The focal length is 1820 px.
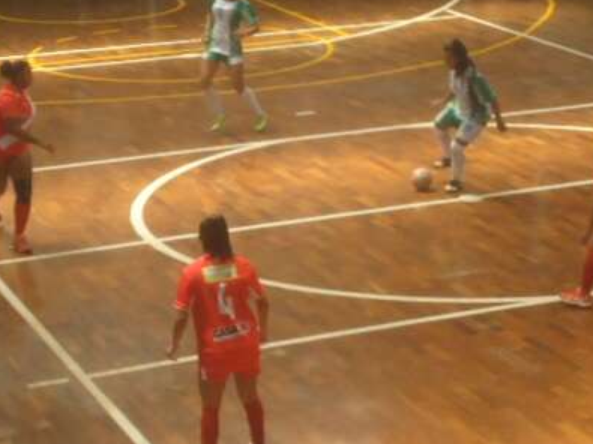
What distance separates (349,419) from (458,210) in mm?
5353

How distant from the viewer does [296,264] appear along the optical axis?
16262 millimetres

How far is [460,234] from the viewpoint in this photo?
17.0 m

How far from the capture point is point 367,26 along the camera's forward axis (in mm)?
27802

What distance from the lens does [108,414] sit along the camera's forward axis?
13004 millimetres

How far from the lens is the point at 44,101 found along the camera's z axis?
75.3ft

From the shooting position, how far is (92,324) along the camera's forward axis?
1482cm

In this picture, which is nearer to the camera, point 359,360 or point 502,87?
point 359,360

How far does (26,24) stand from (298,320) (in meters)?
14.7

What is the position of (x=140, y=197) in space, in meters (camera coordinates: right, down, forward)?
(-1.58, -0.25, 18.48)

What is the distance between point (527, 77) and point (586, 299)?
9244 millimetres

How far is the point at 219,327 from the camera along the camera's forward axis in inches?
445

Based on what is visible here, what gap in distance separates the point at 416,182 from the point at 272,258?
2.51 metres

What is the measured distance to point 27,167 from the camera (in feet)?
54.6

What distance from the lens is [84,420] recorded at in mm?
12909

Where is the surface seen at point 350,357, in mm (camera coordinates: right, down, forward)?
(416, 1046, 14015)

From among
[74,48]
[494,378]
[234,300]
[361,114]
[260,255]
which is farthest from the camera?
[74,48]

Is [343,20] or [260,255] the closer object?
[260,255]

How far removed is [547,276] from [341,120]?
6.27 meters

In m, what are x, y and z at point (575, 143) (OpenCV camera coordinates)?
(3.13, -0.88, 20.33)

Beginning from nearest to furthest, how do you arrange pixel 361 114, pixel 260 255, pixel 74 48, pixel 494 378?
pixel 494 378 → pixel 260 255 → pixel 361 114 → pixel 74 48

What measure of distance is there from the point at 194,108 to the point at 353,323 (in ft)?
26.7

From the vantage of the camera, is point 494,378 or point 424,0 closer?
point 494,378
